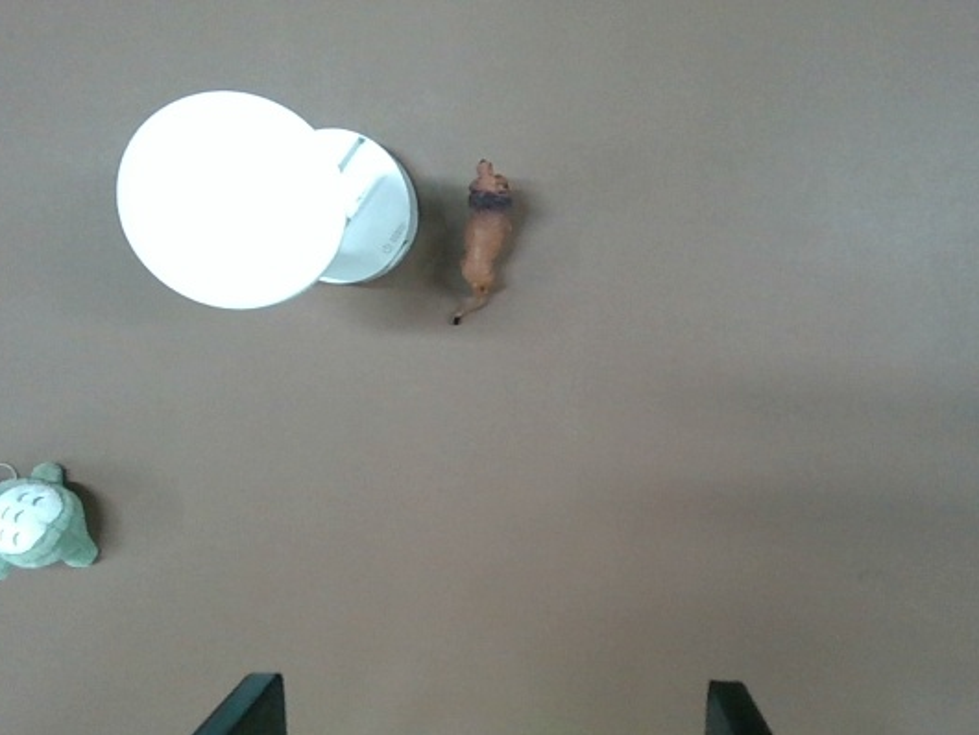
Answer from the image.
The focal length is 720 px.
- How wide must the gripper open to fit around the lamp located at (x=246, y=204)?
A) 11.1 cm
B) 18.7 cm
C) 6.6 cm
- A
